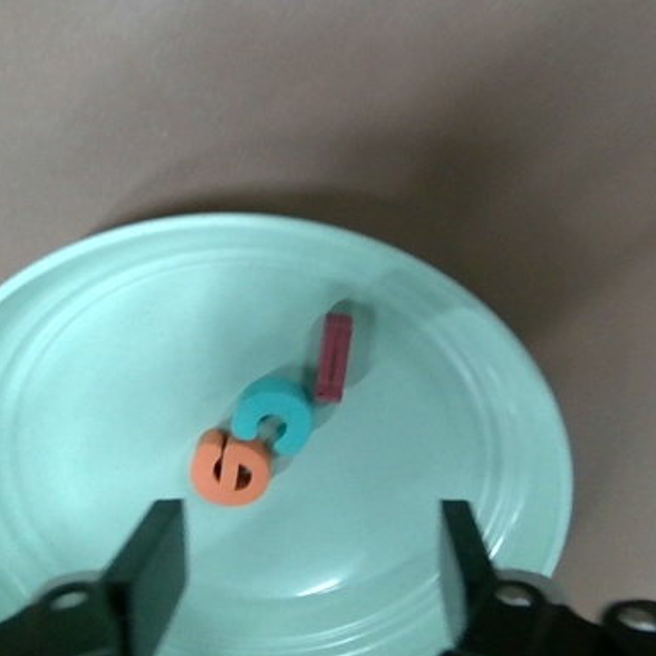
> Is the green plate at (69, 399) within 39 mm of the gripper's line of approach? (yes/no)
no
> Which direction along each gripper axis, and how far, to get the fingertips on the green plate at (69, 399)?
left by 76 mm, up by 23 mm, forward by 37 mm
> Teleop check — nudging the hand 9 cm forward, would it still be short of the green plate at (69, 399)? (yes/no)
no
